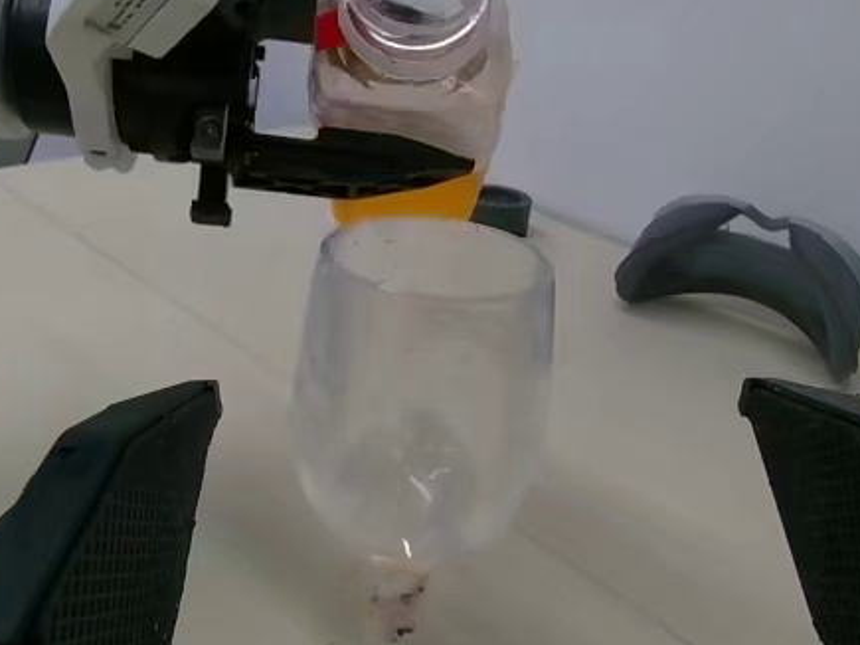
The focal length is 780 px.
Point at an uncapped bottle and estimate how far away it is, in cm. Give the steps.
Location: (404, 66)
Opposite edges: (313, 68), (511, 68)
Size in pixels = 511 - 313 = 198 px
Real size ≈ 5.7 cm
Distance = focal length * real size / size in pixels = 780 * 5.7 / 198 = 22.5 cm
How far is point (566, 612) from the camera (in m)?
0.316
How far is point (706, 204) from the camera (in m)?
0.515
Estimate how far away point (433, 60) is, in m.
0.209
